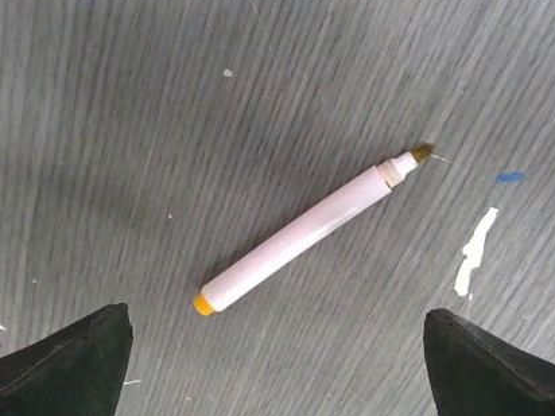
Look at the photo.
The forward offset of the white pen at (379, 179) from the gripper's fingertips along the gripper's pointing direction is 3.1 cm.
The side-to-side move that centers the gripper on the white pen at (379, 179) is 2.9 cm to the right.
